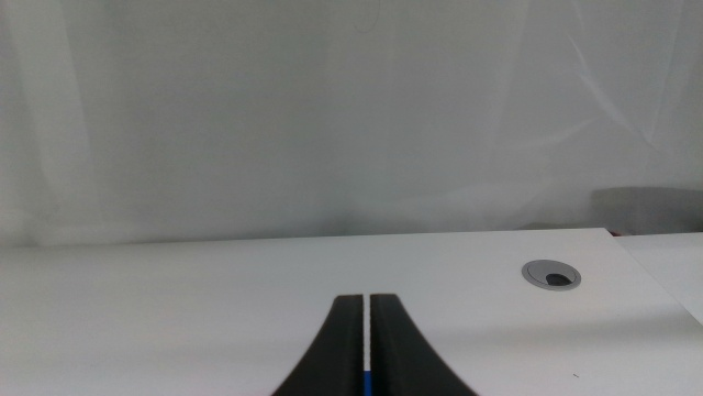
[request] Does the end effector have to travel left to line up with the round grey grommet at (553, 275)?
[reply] No.
